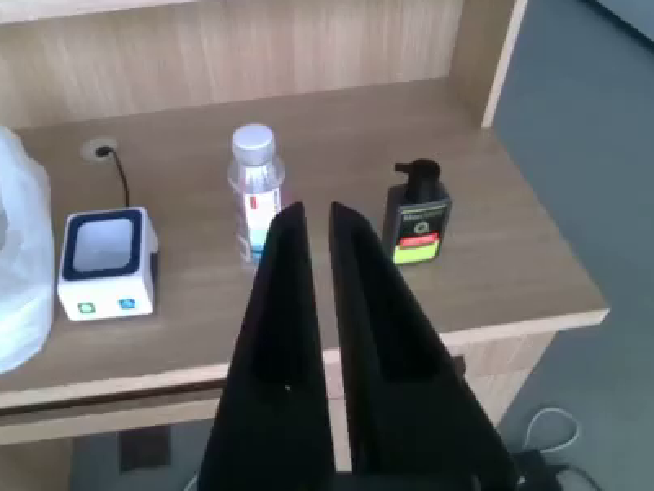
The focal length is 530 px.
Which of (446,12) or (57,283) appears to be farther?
(446,12)

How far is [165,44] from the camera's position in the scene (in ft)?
2.50

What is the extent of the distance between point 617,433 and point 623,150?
43.77 inches

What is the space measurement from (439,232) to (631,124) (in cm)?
192.6

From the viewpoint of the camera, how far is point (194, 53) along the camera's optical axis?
78.3 centimetres

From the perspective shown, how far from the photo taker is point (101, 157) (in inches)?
30.17

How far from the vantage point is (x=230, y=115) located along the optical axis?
83.6 cm

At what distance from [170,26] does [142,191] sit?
0.797 feet

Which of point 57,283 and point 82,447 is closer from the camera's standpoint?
point 57,283

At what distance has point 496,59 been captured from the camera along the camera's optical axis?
756mm

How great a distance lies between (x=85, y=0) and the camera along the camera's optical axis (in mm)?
549

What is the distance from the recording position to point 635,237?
1828 mm

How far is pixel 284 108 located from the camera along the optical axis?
850mm

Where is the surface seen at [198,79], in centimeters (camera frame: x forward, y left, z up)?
(81.4, 20.1, 26.0)

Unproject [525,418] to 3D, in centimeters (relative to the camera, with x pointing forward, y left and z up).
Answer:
(144.7, -51.4, -45.1)

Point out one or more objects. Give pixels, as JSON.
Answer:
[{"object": "water bottle", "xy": [253, 193]}]

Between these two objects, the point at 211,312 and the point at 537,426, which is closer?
the point at 211,312

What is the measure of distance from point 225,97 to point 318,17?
0.19 metres
